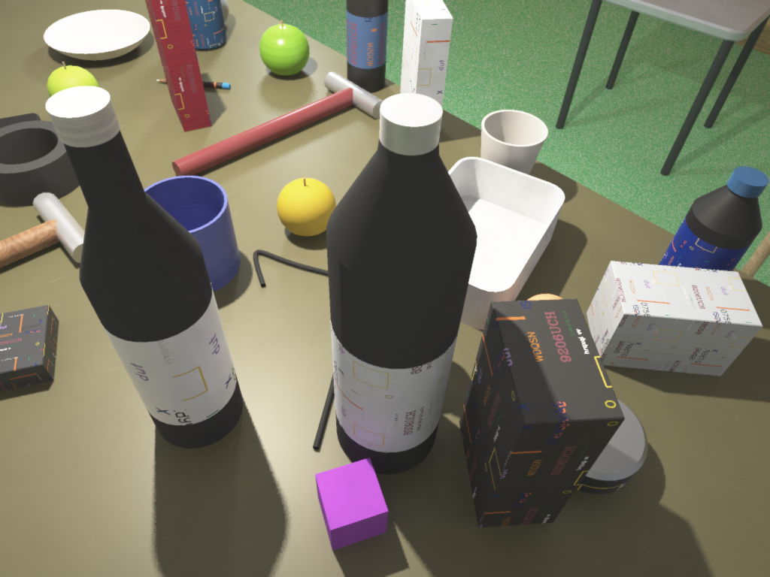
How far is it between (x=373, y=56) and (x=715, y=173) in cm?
146.1

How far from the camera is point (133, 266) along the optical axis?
13.32 inches

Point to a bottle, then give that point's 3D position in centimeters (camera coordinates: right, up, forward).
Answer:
[397,290], at (0.7, -0.1, 30.7)

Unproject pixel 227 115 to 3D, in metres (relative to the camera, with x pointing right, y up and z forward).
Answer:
(-0.229, 0.252, 0.832)

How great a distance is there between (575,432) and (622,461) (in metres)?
0.146

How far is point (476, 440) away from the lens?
17.59 inches

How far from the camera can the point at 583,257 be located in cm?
66.0

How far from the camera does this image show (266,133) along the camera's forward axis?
30.33 inches

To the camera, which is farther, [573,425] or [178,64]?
[178,64]

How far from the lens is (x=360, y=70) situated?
863 mm

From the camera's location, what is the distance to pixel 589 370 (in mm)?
353

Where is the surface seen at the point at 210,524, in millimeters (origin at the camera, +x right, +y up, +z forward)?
(-135, -183, 444)

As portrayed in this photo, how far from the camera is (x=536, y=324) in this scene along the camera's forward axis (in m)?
0.376

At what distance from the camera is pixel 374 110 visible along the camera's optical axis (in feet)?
2.716

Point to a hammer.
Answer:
[45, 233]

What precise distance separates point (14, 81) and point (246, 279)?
1.886ft

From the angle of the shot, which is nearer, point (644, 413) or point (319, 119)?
point (644, 413)

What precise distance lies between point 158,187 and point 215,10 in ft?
1.588

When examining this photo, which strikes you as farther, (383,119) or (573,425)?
(573,425)
